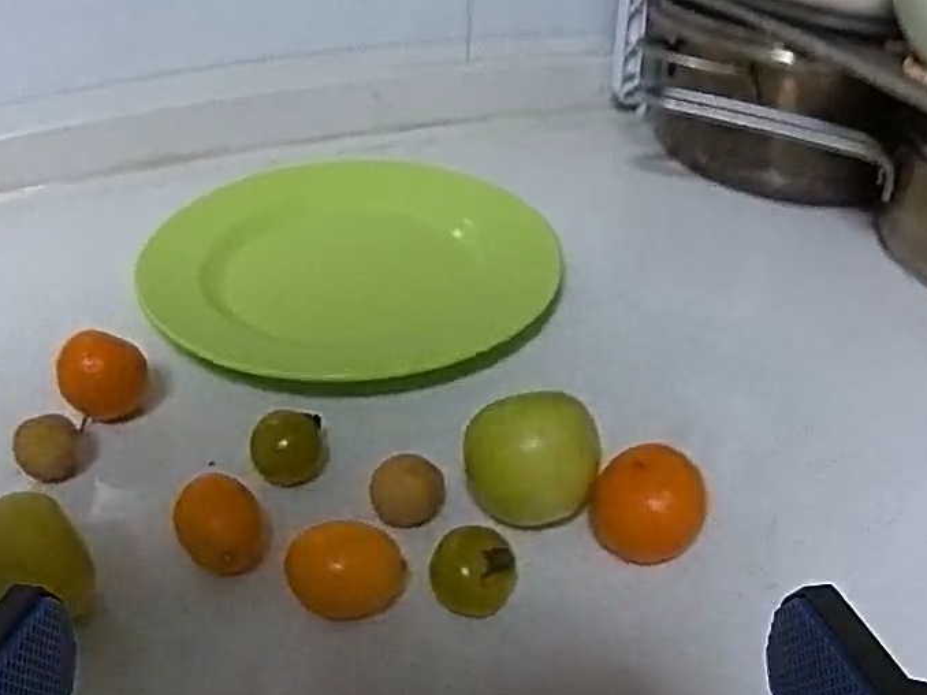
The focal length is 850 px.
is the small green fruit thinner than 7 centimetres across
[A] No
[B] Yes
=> B
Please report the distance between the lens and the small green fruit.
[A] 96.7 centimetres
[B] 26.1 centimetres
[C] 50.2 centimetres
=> B
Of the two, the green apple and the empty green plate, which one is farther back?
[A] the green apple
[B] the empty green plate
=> B
